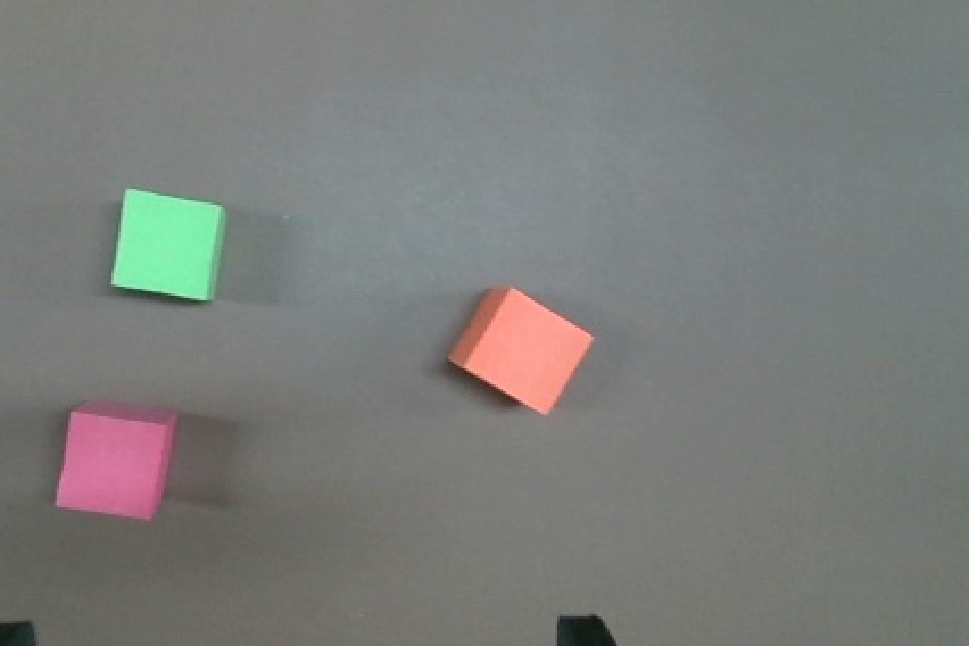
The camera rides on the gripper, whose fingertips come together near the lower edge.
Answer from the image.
### Do I correct left or right to get aligned with the deep pink block at (117, 446)?
left

### In the approach direction, what's the distance between the fingertips and the deep pink block at (117, 446) (cm)? A rough figure will do. Number only.
37

